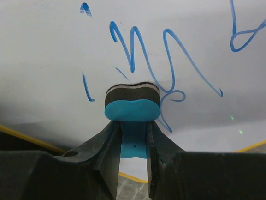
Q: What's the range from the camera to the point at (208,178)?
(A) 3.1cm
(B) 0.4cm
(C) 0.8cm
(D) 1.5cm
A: A
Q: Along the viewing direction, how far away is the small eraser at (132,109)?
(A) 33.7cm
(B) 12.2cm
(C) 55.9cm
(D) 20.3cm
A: B
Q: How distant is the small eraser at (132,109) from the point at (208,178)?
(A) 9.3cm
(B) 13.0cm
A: A
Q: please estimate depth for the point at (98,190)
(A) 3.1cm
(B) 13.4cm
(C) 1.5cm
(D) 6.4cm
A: D
